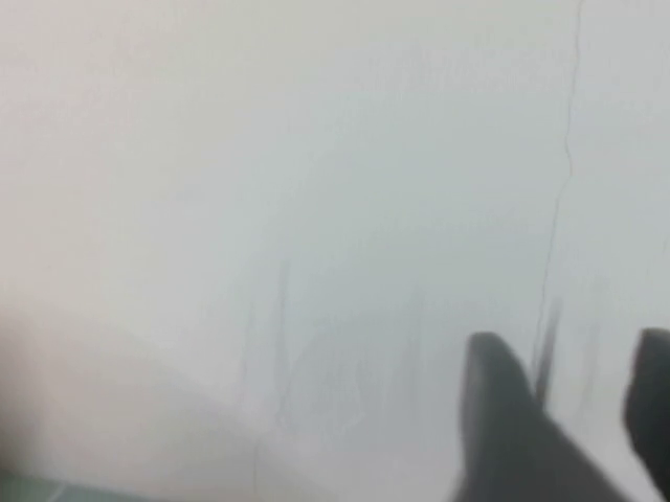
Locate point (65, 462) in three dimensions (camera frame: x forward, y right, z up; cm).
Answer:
(33.9, -13.9, -10.9)

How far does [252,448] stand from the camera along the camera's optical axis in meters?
0.322

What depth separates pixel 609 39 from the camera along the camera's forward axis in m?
0.264

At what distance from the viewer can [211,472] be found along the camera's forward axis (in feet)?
1.084

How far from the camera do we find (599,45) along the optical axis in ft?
0.869

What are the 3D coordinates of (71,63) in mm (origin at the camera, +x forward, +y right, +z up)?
(314, -126, 96)

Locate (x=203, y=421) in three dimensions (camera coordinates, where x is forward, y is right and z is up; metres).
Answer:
(0.324, -0.063, -0.084)

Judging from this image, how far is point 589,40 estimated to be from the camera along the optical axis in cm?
26.5

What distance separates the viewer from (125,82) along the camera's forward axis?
1.006ft

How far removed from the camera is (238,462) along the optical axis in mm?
327

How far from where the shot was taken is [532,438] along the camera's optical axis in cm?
7.8

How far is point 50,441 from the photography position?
0.340m
